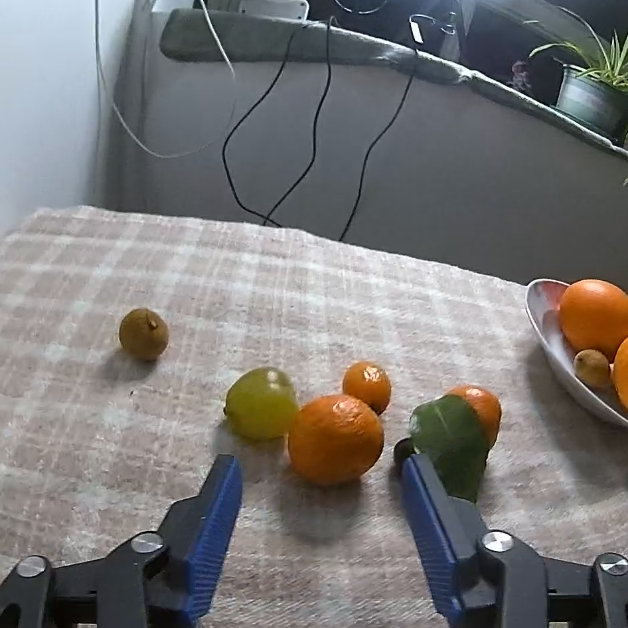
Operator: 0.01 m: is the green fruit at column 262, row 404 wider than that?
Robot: Yes.
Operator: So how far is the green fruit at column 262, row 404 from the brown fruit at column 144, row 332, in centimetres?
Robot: 7.1
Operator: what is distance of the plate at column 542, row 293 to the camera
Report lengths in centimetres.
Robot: 30.7
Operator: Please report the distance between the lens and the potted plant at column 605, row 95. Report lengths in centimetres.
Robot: 49.0
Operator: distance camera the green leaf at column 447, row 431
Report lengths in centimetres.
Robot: 17.1
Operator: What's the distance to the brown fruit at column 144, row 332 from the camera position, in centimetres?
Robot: 18.7
